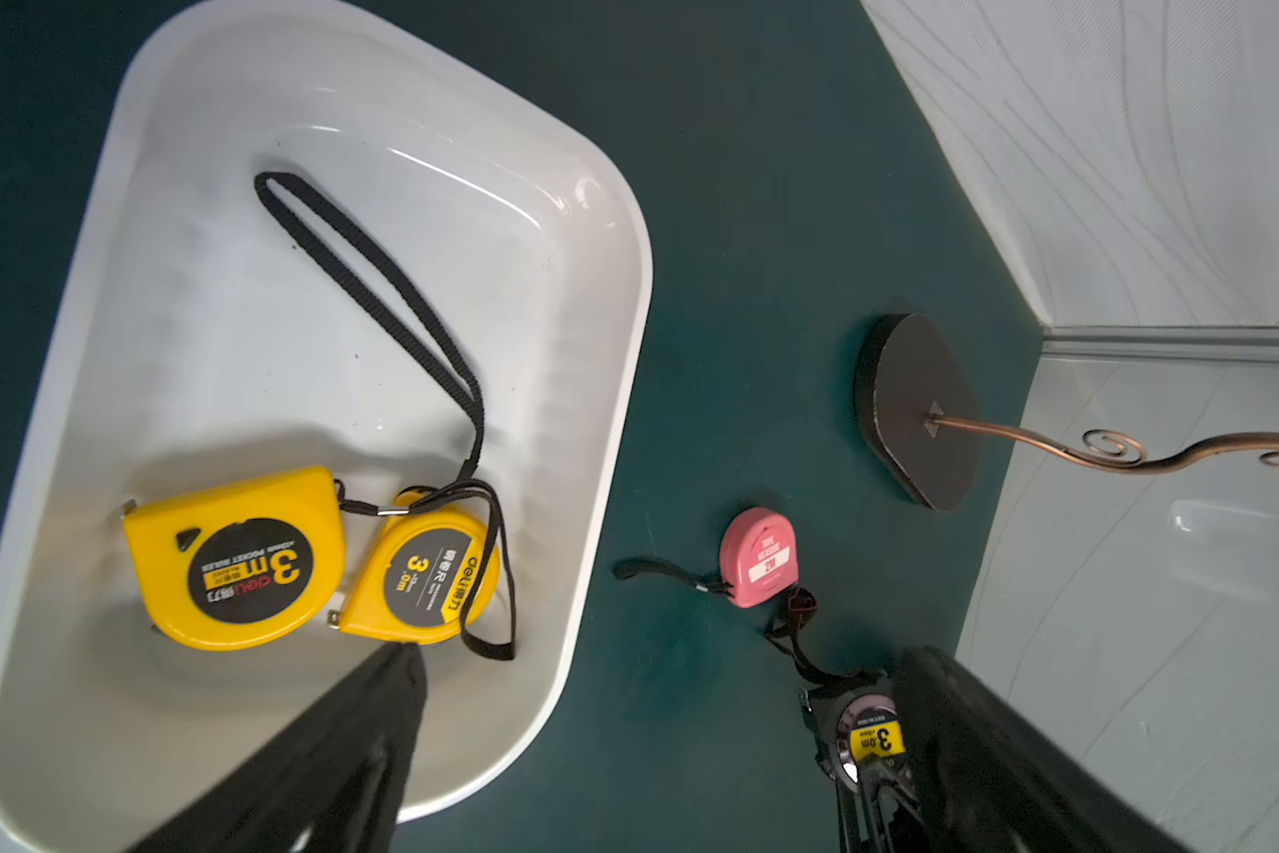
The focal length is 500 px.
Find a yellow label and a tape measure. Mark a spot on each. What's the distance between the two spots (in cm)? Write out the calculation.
Yellow label: pixel (874, 739), depth: about 31.2 cm
Tape measure: pixel (236, 551), depth: about 17.2 cm
Offset across the image: about 31.9 cm
Depth offset = 31.2 - 17.2 = 14.0 cm
Straight-line distance = sqrt(offset across the image^2 + depth offset^2) = sqrt(31.9^2 + 14.0^2) = 34.8 cm
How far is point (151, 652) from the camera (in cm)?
18.1
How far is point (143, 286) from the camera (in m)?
0.156
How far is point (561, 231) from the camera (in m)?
0.238
